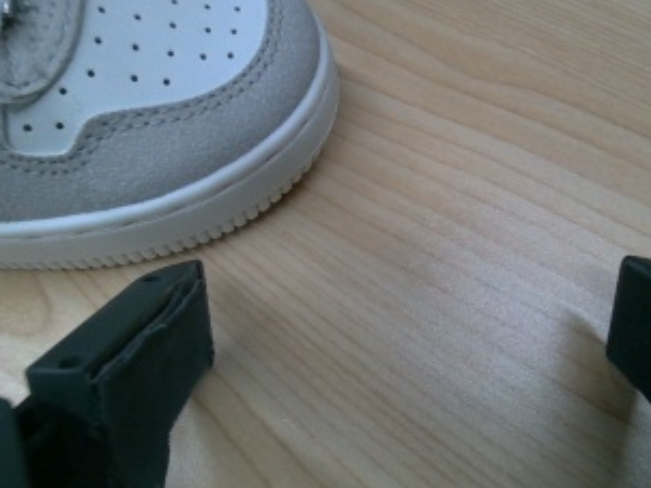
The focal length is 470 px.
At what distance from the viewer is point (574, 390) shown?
92mm

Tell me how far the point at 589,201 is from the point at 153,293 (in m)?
0.103

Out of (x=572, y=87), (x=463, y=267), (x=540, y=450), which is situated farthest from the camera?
(x=572, y=87)

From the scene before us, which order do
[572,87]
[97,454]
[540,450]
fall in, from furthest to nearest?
[572,87] → [540,450] → [97,454]

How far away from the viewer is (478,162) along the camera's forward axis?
0.398 feet

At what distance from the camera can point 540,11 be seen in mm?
149

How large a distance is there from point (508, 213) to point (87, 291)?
0.334 ft

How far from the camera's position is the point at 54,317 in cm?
11.0

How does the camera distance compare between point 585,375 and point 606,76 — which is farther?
point 606,76

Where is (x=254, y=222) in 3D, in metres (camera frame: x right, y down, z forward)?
(-0.017, -0.005, 0.118)

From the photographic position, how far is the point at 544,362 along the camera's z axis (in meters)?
0.095

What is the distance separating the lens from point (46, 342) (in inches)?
4.21

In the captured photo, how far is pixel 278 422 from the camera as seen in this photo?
94 millimetres

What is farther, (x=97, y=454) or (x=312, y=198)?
(x=312, y=198)

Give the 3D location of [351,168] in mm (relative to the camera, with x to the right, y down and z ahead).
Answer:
(7, -20, 124)

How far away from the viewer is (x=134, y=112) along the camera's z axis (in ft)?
0.307

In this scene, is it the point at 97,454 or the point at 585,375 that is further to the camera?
the point at 585,375

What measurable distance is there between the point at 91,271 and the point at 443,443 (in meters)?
0.088

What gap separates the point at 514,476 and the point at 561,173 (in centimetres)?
7.6

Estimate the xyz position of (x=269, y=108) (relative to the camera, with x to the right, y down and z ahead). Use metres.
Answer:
(-0.012, -0.029, 0.102)

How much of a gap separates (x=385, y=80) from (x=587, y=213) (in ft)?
0.225

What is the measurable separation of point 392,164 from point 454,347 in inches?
2.01

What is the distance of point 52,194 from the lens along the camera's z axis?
3.73 inches
